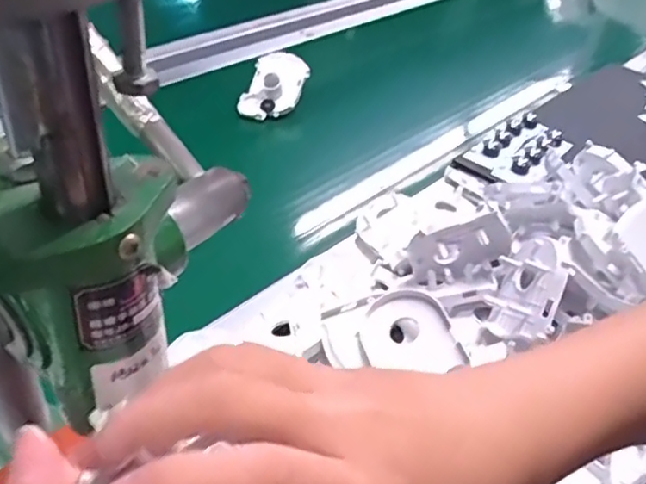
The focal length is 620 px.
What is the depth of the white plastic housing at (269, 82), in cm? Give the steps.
Edge pixels: (291, 53), (259, 121)
Actual size ≈ 9.9 cm
Size in the image = √((291 − 259)² + (121 − 53)²) = 75 px
Distance = focal length × actual size ÷ size in the image = 620 × 9.9 ÷ 75 = 81.8 cm
